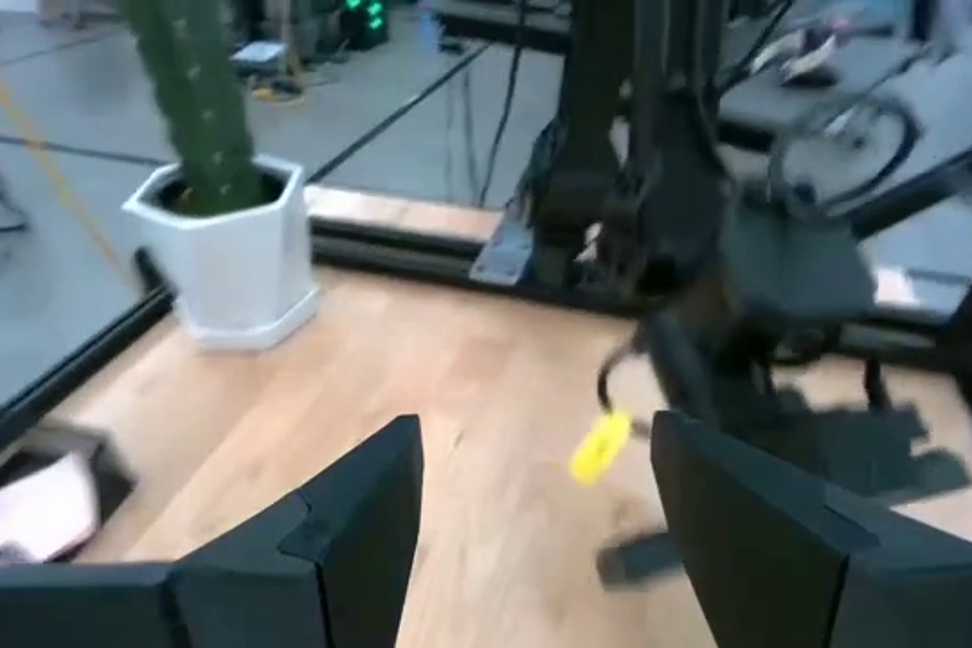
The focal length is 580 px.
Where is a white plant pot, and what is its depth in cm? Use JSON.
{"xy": [233, 258], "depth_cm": 47.2}
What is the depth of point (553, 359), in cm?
52.5
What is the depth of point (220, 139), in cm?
45.5
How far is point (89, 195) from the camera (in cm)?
271.9
